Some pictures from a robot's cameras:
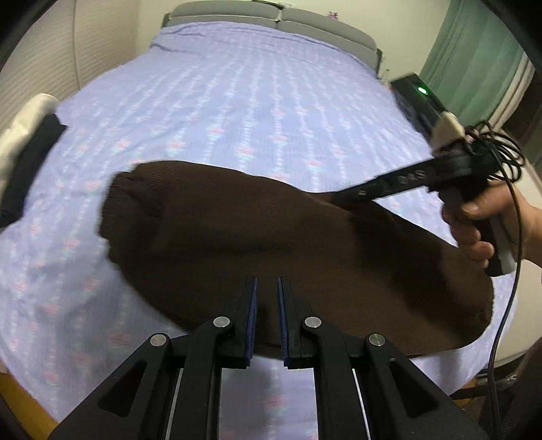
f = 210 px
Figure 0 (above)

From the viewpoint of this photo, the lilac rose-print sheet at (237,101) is 38 cm away.
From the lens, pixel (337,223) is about 18 cm away.
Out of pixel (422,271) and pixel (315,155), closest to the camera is pixel (422,271).
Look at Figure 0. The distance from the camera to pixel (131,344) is 13 cm.
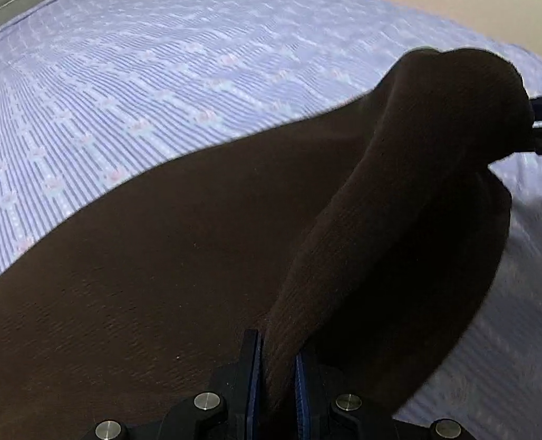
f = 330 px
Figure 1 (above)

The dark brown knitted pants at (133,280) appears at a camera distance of 15 cm.
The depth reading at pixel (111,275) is 15 cm.
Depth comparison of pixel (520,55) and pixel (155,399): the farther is pixel (520,55).
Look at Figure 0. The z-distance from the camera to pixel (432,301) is 17 cm.
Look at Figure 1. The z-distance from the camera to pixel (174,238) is 16 cm.
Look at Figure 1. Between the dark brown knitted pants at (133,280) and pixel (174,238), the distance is 3 cm.
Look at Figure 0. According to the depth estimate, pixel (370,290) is 17 cm from the camera.
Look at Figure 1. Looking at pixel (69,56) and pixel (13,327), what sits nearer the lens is pixel (13,327).
